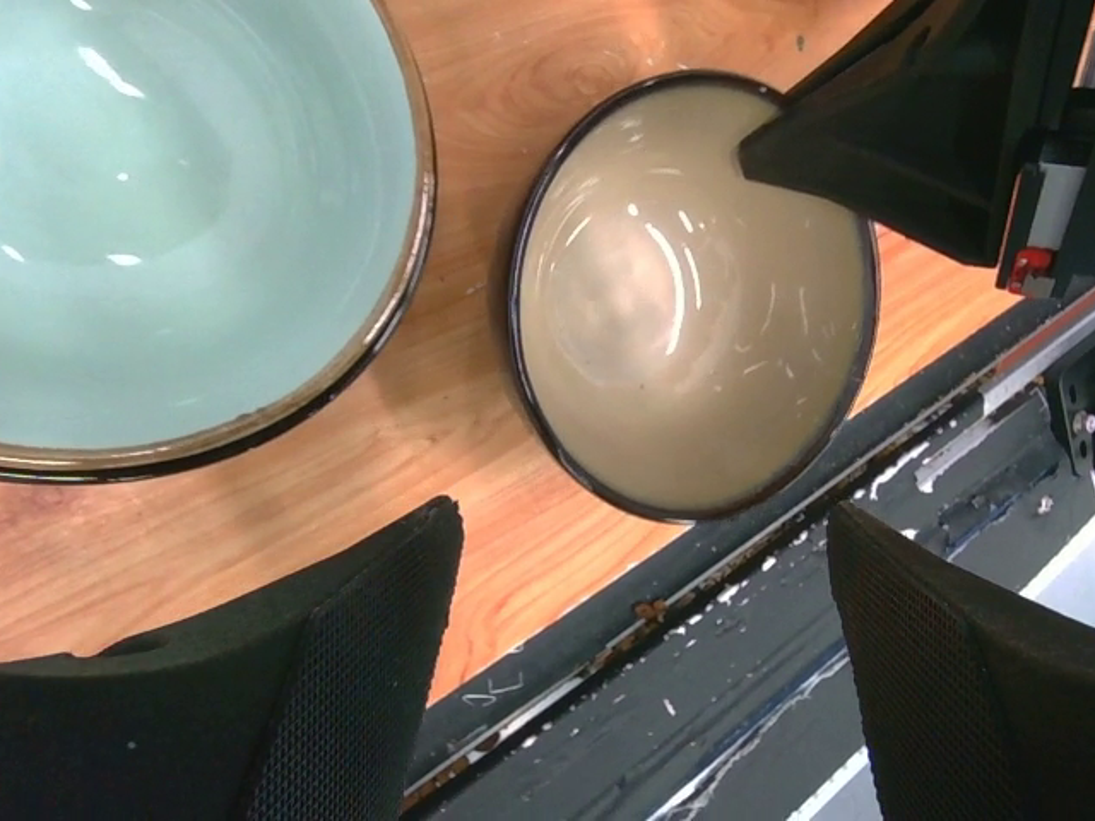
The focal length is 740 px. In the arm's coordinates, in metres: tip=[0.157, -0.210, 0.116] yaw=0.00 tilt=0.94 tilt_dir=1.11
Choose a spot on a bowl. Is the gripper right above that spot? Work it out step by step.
Bowl: pixel (170, 153)
Where the gripper would land: (471, 452)
Gap right in the image ≈ -0.083 m
Gap up in the image ≈ 0.074 m
Image right, in the arm's axes = (cos(yaw), sin(yaw)) = (cos(0.00), sin(0.00)) = (1.000, 0.000)
Image up, in the arm's axes = (-sin(yaw), cos(yaw)) = (0.000, 1.000)
Move = gap right × image right + gap up × image up = -0.083 × (1.000, 0.000) + 0.074 × (0.000, 1.000) = (-0.083, 0.074) m
Goal = tip + move = (0.157, -0.210) + (-0.083, 0.074) = (0.074, -0.136) m
Distance to move = √((-0.083)² + 0.074²) = 0.111 m
Lined up (within 0.02 m)? 0.111 ≥ 0.02, so no
